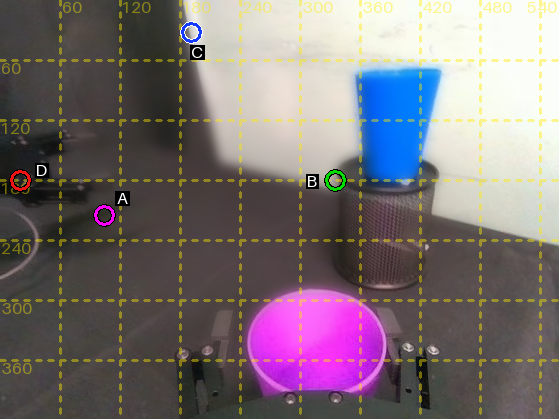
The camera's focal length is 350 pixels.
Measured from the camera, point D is 0.307 m away.
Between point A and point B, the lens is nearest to point A.
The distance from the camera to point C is 0.926 m.
